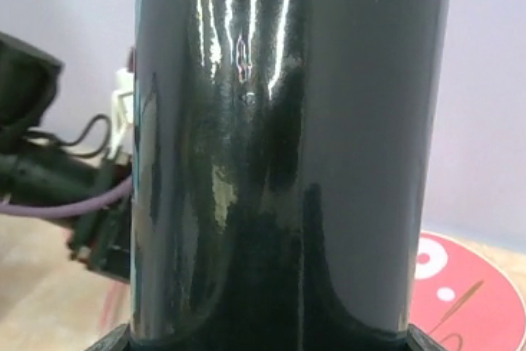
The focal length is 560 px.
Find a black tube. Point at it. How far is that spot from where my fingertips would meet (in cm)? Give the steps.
Where the fingertips would meet: pixel (269, 336), depth ~ 14.9 cm
Black tube: pixel (291, 29), depth ~ 8.9 cm
Ahead = object depth - fingertip depth = 8.9 - 14.9 = -6.0 cm
Right of the fingertips ~ 0.5 cm
Down from the fingertips ~ -5.7 cm
Straight-line distance = sqrt(ahead**2 + right**2 + down**2) = sqrt((-6.0)**2 + 0.5**2 + (-5.7)**2) = 8.3 cm
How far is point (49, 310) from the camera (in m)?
0.65
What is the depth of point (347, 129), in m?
0.10
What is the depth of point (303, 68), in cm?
9.1
